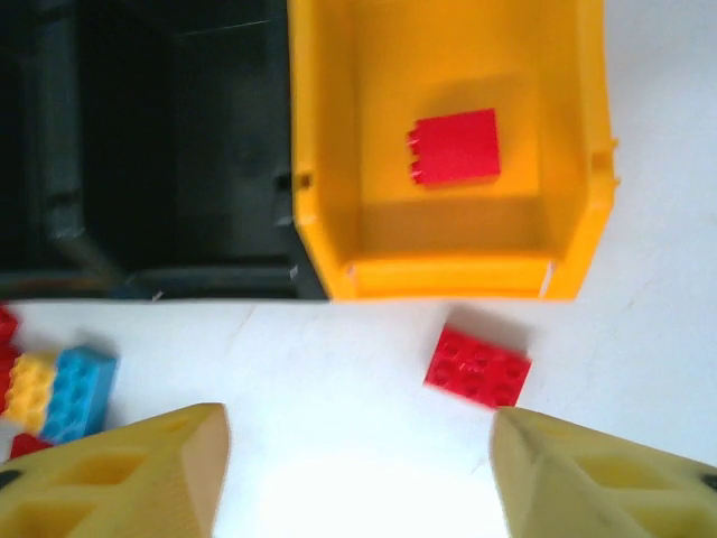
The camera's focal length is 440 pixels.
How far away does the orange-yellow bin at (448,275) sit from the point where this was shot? Its depth is about 210 millimeters.
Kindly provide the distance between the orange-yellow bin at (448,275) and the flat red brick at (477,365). It's about 55 millimeters.
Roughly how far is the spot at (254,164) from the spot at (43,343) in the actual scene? I get 210 millimeters.
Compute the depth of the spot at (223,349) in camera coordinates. Maybe 284 millimeters.
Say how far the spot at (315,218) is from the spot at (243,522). About 219 millimeters, straight-line.
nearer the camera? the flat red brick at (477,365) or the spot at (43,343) The nearer one is the flat red brick at (477,365).
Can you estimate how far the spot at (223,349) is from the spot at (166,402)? I get 59 millimeters.
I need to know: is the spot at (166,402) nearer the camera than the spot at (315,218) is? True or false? false
